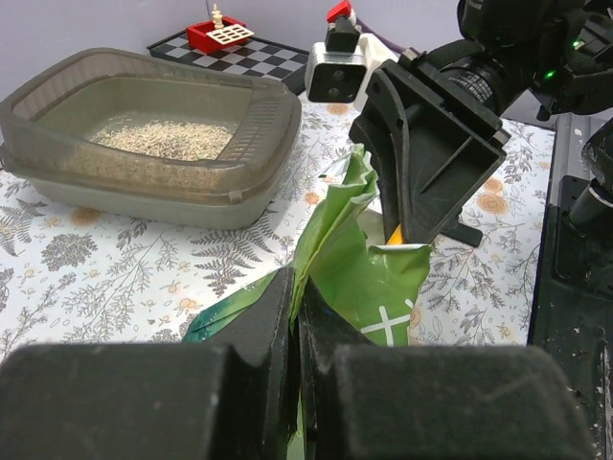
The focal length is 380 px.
sensor-to-pixel (198, 403) distance: 3.1 centimetres
depth to pixel (375, 28): 69.1 centimetres
closer one (pixel (596, 276), pixel (404, 35)): pixel (596, 276)
pixel (281, 327) depth estimate: 8.8 centimetres
spatial distance pixel (281, 327) to pixel (198, 403): 5.8 centimetres
